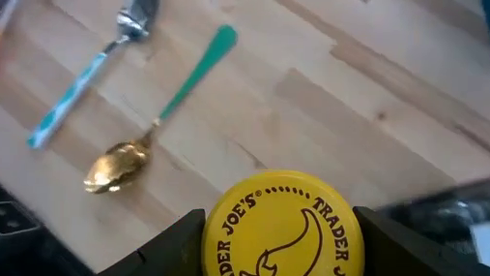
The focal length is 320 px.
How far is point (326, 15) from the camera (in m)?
0.294
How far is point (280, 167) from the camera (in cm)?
29.1
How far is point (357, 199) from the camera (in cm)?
28.0
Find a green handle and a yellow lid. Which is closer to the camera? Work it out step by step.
Green handle: pixel (223, 42), depth ≈ 30.5 cm
Yellow lid: pixel (283, 251), depth ≈ 9.1 cm
Comparison: 9.1 < 30.5
Closer: yellow lid
